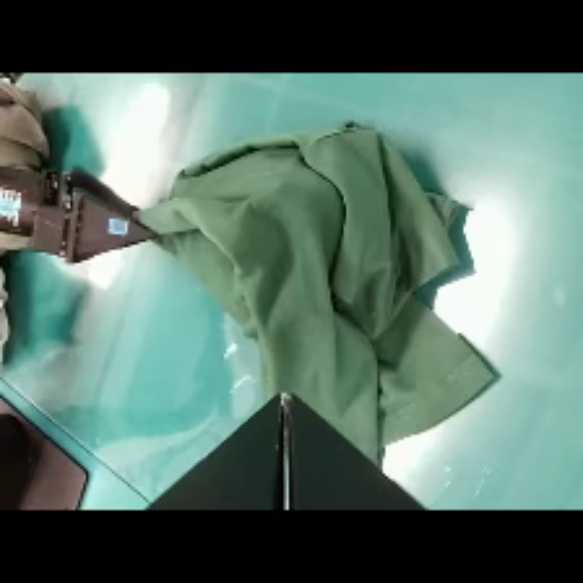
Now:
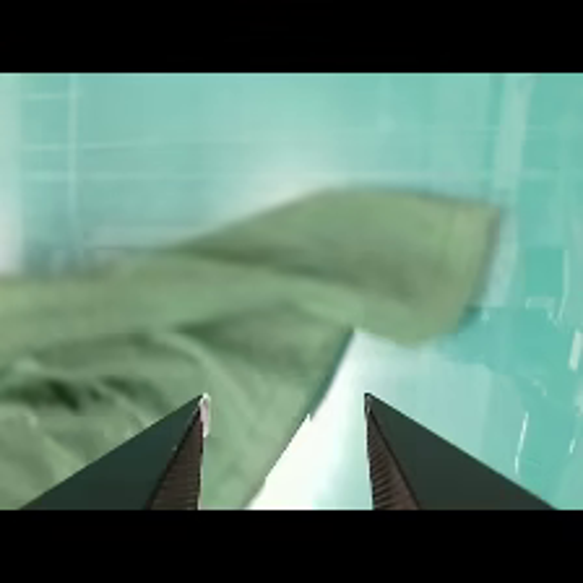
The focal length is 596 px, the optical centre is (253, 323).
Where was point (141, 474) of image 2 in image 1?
on the gripper
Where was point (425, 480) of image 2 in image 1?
on the gripper
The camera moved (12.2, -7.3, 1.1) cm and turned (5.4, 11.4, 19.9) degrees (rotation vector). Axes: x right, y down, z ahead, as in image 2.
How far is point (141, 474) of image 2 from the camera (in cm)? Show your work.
Same point in image 1: it moves with the camera, so can't triangulate
Depth ≈ 11.7 cm
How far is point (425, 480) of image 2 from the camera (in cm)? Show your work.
Same point in image 1: it moves with the camera, so can't triangulate
Depth ≈ 12.5 cm
